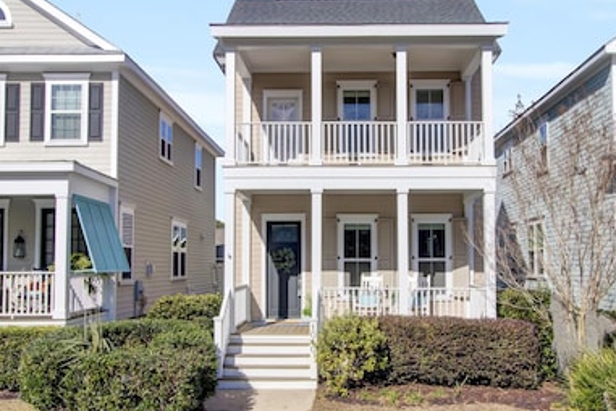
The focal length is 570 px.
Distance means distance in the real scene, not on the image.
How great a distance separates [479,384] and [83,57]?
11332mm

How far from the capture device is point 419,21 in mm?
12454

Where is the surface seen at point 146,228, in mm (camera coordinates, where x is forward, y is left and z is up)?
(15844, 4440, -664)

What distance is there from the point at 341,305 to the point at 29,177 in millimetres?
6621

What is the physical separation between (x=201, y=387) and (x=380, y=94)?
9.14 meters

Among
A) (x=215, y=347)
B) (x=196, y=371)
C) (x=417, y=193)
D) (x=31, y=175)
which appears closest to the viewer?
(x=196, y=371)

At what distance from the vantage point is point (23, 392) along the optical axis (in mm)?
7110

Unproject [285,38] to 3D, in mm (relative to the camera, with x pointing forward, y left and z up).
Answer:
(12334, 465, 3550)

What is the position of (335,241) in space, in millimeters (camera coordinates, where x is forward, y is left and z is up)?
(13907, -689, -905)

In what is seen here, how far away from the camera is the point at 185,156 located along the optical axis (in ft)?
65.7

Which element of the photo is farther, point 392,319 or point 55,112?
point 55,112

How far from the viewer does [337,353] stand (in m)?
9.20

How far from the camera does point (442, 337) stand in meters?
9.45

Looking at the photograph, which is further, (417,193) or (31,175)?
(417,193)

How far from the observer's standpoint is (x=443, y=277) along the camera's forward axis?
45.0 ft

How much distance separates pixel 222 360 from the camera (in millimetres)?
10186

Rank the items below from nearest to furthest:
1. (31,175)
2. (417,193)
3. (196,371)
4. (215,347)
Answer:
(196,371), (215,347), (31,175), (417,193)

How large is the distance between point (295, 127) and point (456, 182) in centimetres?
408

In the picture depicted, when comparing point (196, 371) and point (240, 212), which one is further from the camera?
point (240, 212)

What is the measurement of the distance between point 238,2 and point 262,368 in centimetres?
943

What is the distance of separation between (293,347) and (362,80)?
6985 mm

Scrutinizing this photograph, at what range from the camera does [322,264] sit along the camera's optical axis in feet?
45.4

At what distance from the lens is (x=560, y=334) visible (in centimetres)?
940
